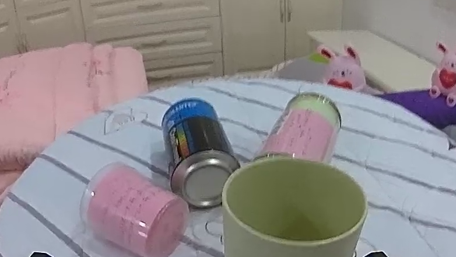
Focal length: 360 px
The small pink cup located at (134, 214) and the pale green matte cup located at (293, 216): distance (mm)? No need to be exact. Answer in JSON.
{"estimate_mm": 116}
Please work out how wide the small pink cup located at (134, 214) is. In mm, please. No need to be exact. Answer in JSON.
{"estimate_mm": 57}
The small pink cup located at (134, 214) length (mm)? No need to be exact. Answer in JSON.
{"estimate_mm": 85}
